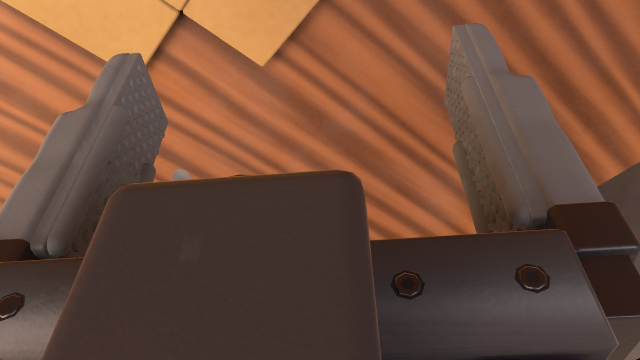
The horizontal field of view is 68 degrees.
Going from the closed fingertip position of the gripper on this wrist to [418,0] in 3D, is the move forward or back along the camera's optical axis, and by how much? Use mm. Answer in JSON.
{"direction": "forward", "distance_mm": 87}

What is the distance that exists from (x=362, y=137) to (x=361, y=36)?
0.227 ft

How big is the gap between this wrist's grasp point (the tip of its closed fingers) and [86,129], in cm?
6.6

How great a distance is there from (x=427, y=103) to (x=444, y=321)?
0.234m

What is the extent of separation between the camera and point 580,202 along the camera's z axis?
0.089 metres

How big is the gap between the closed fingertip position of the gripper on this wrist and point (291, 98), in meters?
0.128

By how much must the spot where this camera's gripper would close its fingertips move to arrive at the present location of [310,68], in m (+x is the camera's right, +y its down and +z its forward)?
(0.002, -0.029, 0.113)

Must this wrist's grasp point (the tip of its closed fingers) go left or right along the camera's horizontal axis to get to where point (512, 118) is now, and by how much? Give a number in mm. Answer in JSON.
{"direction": "right", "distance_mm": 51}

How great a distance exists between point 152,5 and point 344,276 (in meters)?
0.228

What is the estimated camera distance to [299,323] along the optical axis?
0.141ft

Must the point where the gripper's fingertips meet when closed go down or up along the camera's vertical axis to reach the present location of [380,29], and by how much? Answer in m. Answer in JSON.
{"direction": "up", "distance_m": 0.046}

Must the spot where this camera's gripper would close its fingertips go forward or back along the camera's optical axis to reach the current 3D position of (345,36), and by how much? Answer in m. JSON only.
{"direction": "forward", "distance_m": 0.100}

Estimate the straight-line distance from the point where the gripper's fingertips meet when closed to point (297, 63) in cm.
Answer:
11.5

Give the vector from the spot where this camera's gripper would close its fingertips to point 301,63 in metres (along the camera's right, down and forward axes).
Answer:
(-0.003, -0.031, 0.110)

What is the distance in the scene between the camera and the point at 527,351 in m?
0.062

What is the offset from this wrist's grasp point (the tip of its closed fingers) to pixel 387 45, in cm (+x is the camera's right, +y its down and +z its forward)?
(4.3, -4.0, 10.4)

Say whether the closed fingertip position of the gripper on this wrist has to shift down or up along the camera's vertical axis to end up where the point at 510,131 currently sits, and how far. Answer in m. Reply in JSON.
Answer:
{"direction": "down", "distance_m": 0.023}

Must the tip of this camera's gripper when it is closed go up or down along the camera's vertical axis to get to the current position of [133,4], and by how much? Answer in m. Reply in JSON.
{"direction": "up", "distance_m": 0.053}

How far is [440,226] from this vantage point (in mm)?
364

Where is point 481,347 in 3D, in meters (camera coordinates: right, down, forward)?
(0.021, 0.022, 0.062)
